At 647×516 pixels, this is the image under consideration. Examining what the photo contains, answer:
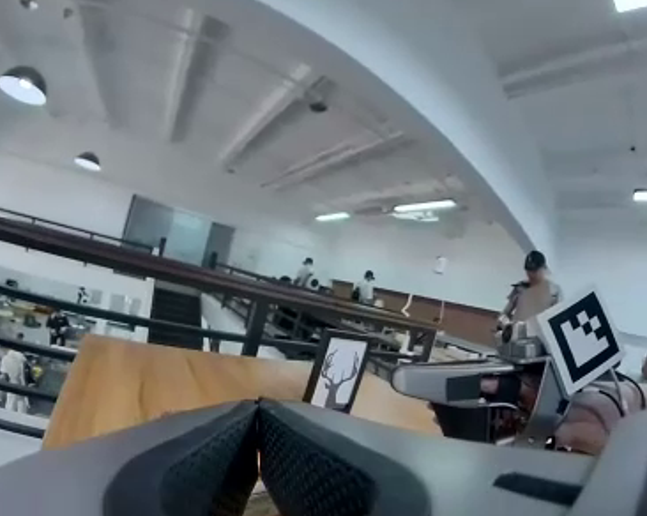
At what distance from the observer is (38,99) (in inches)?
56.41

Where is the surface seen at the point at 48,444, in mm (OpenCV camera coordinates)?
(-316, 234, 171)

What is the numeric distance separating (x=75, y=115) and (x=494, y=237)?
28.923 ft

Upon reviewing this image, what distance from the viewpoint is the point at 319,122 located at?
4255 mm

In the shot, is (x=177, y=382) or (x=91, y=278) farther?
(x=91, y=278)

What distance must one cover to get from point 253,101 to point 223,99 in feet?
1.807

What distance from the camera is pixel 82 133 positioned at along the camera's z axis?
12.779 ft

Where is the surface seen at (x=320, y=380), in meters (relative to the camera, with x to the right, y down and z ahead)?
(0.002, 0.261, 0.547)

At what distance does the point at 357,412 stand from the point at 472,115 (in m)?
2.353

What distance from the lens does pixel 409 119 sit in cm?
162.4

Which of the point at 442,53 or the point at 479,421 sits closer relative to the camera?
the point at 479,421

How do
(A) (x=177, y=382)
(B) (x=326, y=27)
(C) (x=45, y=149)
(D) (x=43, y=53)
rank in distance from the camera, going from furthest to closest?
(C) (x=45, y=149) → (D) (x=43, y=53) → (B) (x=326, y=27) → (A) (x=177, y=382)

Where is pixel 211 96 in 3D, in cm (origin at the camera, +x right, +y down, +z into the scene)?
(-178.9, -284.5, 394.1)

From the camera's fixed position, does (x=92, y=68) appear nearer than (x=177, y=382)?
No

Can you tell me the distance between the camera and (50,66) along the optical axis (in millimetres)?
2372

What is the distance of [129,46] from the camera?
2.590 m

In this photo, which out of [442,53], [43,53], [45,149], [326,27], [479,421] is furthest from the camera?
[45,149]

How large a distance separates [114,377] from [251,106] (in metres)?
4.809

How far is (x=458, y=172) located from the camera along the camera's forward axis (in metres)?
2.102

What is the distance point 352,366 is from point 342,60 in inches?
55.37

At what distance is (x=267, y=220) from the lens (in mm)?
6667

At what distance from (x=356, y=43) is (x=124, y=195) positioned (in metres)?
5.668

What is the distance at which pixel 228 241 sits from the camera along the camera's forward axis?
6322mm
